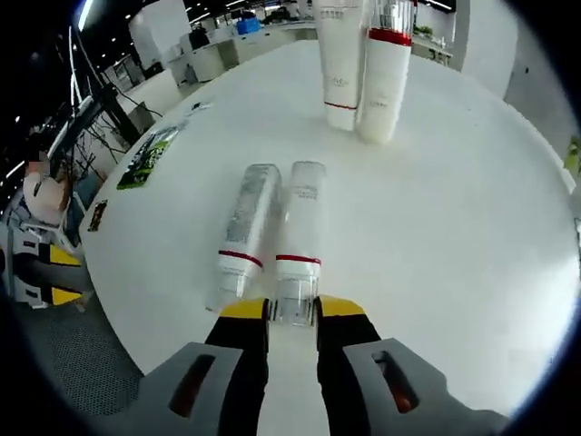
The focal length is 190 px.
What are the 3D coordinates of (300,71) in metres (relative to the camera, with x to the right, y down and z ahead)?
(0.020, -0.324, 0.348)

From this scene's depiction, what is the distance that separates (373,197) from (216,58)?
12.695 feet

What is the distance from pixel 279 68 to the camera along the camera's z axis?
0.381 m

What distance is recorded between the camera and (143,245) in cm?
16.7

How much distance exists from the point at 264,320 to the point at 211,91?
1.613 ft

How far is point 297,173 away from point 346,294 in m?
0.096

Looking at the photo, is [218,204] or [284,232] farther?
[218,204]

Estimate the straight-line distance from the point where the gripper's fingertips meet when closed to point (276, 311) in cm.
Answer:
3.1

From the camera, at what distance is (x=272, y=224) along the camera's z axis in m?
0.153

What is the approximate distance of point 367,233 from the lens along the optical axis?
0.463 feet

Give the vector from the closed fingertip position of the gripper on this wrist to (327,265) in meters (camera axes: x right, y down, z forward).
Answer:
(0.014, -0.018, 0.006)

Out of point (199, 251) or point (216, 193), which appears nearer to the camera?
point (199, 251)

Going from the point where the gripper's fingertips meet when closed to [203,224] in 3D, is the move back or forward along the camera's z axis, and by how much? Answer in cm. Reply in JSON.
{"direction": "forward", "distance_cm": 4.0}

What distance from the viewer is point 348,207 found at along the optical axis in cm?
15.5

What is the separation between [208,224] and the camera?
16.7cm

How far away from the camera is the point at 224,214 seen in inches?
6.68

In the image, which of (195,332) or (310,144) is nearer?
(195,332)

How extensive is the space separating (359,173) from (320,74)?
0.295 metres

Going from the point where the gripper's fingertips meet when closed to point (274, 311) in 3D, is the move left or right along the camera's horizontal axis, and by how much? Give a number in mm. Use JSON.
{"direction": "left", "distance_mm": 22}

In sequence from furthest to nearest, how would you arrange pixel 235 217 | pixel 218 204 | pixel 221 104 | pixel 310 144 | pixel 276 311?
1. pixel 221 104
2. pixel 310 144
3. pixel 218 204
4. pixel 235 217
5. pixel 276 311

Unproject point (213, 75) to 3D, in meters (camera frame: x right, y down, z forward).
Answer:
(-1.430, -2.531, 2.629)

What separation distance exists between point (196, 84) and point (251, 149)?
397.6 centimetres

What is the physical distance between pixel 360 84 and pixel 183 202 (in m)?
0.224

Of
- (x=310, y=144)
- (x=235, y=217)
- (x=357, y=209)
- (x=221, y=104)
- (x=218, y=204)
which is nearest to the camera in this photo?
(x=235, y=217)

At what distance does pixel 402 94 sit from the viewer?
13.2 cm

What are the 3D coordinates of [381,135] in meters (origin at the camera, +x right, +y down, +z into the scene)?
(0.097, -0.084, 0.179)

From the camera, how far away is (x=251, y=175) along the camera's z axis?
0.151m
